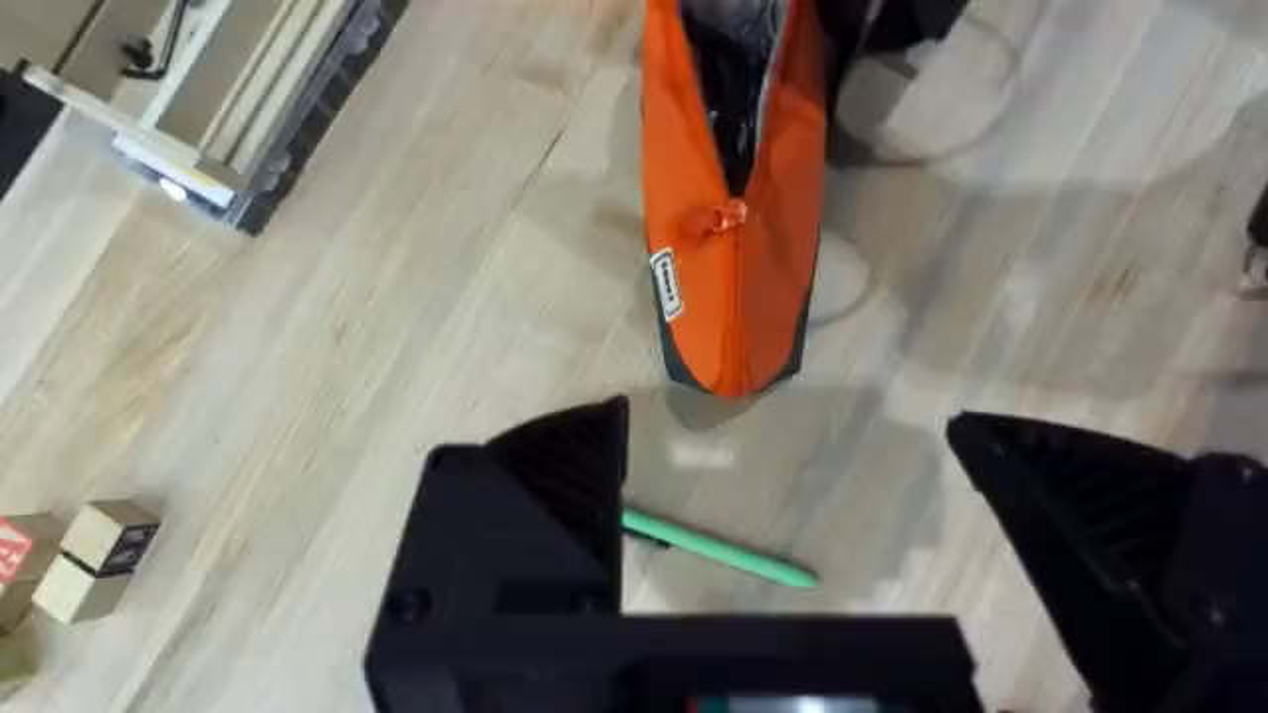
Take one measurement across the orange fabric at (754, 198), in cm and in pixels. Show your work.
Physical size ≈ 9.8 cm
Endpoints: (644, 198), (821, 198)
Apparent size = 821 − 644 = 177 px
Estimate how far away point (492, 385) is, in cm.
44.0
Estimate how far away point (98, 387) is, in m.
0.464
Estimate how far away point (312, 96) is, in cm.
44.7
